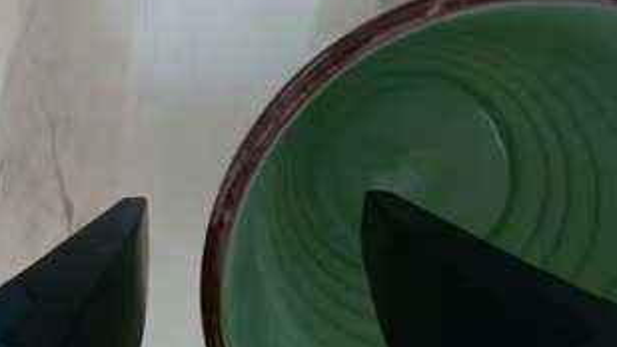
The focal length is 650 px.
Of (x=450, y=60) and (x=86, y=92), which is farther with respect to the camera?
(x=86, y=92)

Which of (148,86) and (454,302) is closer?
(454,302)

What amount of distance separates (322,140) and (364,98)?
15mm

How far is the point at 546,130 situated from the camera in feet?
0.534

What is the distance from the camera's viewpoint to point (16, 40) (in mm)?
183

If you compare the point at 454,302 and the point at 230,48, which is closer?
the point at 454,302

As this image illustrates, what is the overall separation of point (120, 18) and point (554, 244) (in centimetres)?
12.8

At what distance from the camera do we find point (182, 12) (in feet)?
0.604

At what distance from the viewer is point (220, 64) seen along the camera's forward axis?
7.37 inches

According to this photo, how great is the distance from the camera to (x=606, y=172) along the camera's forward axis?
0.483ft

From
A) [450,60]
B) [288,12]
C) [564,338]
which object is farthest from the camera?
[288,12]

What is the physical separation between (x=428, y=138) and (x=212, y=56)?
0.064 m

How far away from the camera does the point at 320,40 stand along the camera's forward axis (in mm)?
187

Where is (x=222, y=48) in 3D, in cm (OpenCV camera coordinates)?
(-2.5, -3.7, 18.6)

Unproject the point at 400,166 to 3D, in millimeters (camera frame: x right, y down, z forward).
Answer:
(24, -2, 182)

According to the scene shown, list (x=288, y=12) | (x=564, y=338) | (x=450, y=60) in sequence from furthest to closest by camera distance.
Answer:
(x=288, y=12) → (x=450, y=60) → (x=564, y=338)

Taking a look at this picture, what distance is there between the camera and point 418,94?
17.6 centimetres

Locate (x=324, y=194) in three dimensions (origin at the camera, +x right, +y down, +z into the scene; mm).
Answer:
(4, 5, 182)

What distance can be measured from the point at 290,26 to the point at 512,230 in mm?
80

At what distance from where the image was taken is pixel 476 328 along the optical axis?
0.257 feet

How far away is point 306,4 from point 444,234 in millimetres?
109

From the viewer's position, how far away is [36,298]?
6.7cm

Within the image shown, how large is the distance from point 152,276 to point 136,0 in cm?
8.4
